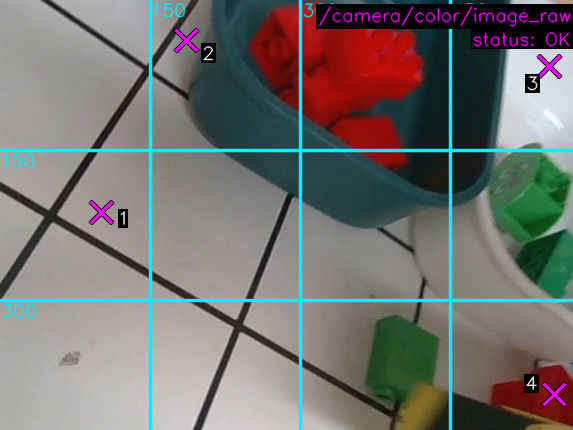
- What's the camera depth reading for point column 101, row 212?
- Point column 101, row 212 is at a depth of 24.6 centimeters.
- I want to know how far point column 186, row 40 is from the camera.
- In this image, the depth of point column 186, row 40 is roughly 31.1 centimeters.
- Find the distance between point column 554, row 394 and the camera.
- The image puts point column 554, row 394 at a depth of 32.6 centimeters.
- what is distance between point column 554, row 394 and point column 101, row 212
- As the crow flies, point column 554, row 394 to point column 101, row 212 is 27.1 centimeters.
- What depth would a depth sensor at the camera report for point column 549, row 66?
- Point column 549, row 66 has a depth from the camera of 44.5 centimeters.
